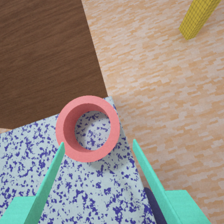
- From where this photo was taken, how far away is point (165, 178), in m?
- 0.956 meters
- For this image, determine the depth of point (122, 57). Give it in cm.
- 124.5 centimeters
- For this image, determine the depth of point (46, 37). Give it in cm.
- 38.9 centimeters
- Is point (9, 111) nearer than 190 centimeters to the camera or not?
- Yes
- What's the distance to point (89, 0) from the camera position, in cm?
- 149.1 centimeters
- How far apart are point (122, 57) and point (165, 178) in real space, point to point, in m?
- 1.167 meters
